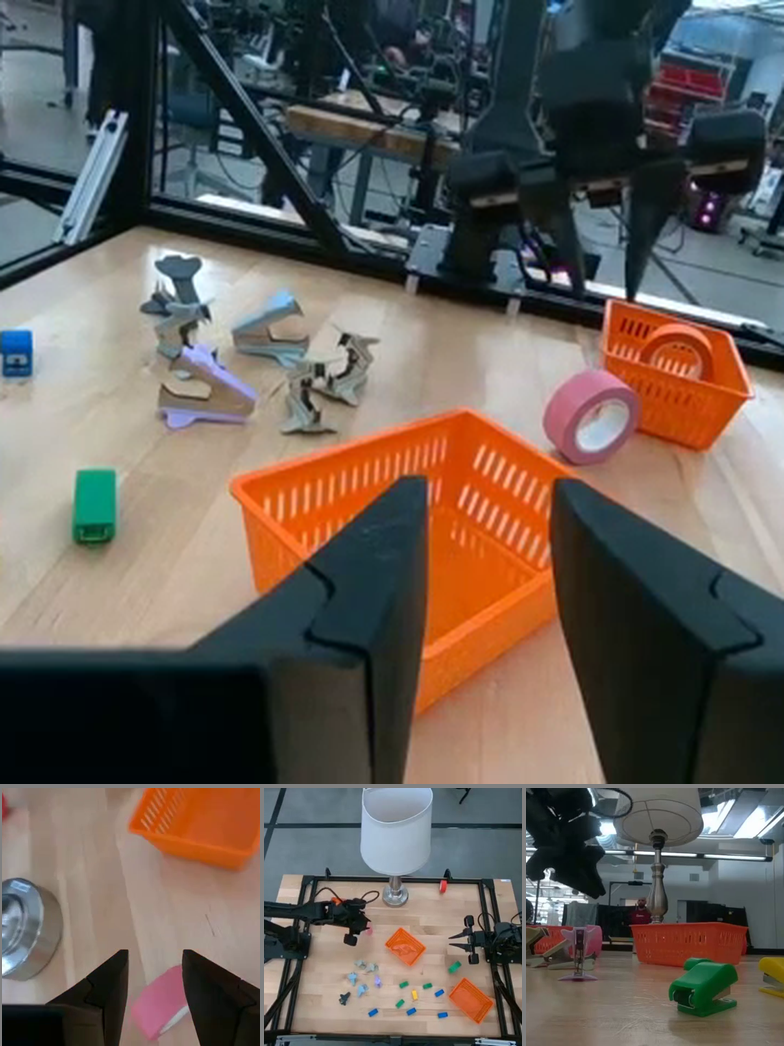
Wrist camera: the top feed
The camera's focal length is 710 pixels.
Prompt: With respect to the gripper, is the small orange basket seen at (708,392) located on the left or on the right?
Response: Right.

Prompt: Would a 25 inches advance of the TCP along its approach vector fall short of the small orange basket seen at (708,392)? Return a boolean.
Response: False

